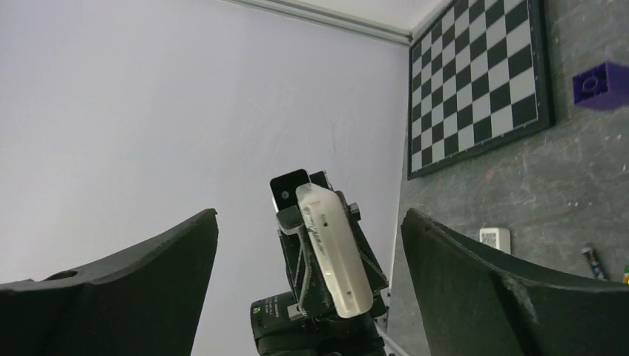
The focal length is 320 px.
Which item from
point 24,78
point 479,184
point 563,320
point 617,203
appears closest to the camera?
point 563,320

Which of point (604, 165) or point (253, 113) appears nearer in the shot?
point (604, 165)

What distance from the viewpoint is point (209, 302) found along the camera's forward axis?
70.1cm

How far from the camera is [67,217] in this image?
651mm

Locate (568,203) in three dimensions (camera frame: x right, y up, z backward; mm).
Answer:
(285, -27, -354)

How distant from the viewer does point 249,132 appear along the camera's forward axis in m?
0.745

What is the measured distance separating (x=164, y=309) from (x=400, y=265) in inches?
25.52

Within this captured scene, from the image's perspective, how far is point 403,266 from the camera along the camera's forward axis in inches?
26.38

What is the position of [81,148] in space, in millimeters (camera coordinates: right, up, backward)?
(-486, 64, -667)

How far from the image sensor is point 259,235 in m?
0.734

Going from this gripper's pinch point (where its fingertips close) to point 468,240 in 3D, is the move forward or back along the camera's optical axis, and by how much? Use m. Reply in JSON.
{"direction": "back", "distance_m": 0.046}

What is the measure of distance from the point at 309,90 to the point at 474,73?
386 mm

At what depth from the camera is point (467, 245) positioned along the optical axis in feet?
0.323

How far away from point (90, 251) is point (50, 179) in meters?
0.169

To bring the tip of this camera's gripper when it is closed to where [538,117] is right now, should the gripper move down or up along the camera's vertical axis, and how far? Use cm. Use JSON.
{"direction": "up", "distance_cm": 9.1}

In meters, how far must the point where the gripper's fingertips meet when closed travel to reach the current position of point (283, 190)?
0.180

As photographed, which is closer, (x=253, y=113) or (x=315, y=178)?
(x=315, y=178)

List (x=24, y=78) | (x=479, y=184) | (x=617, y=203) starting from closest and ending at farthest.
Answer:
(x=617, y=203) → (x=479, y=184) → (x=24, y=78)

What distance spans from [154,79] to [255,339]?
621 mm

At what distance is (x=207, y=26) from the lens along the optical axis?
741mm

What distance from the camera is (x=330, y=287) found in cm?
13.5

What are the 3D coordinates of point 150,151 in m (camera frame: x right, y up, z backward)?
(-0.354, 0.060, -0.694)

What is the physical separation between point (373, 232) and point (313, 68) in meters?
0.431

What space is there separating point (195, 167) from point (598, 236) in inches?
26.81

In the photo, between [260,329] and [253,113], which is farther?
[253,113]

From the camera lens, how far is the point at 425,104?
2.086 ft

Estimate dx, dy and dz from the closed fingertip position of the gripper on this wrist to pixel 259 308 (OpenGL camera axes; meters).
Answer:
(-0.052, -0.115, -0.176)
